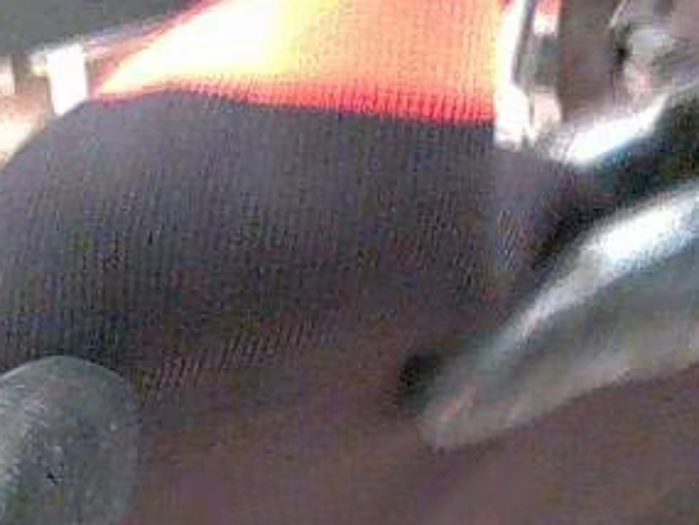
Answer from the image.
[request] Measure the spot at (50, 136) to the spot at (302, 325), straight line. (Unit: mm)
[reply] Estimated: 39 mm.
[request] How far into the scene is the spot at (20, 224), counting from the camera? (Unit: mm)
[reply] Roughly 118 mm.
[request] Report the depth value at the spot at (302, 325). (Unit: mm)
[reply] About 130 mm from the camera.
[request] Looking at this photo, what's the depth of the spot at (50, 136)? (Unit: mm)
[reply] Approximately 126 mm.
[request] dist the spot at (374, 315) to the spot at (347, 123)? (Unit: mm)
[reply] Around 26 mm.
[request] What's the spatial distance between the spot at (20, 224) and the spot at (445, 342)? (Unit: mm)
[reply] I'd say 63 mm.
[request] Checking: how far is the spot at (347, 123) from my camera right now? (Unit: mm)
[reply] 129 mm or so.
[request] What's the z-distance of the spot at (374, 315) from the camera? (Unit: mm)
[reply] That's 136 mm.
